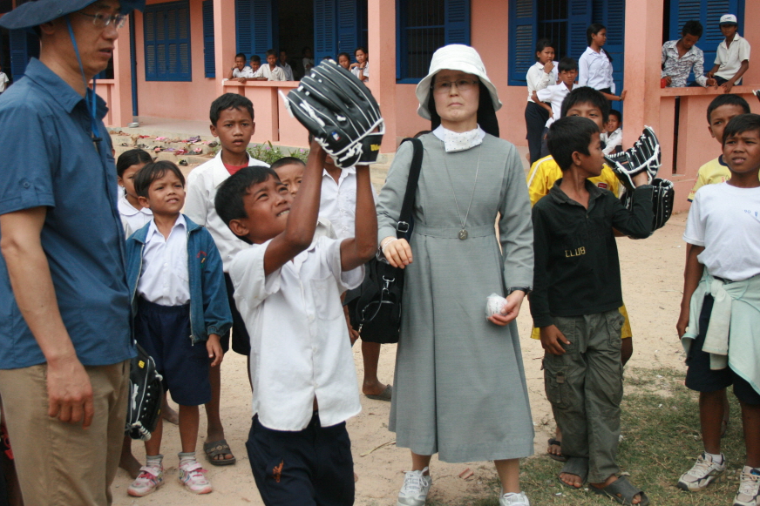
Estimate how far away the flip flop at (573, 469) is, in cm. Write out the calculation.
Endpoints: (574, 457), (574, 488)
Physical size ≈ 13.3 cm
Size in the image = 488 - 457 = 31 px
Focal length ≈ 770 px
Distance = focal length × physical size / size in the image = 770 × 13.3 / 31 = 330.4 cm
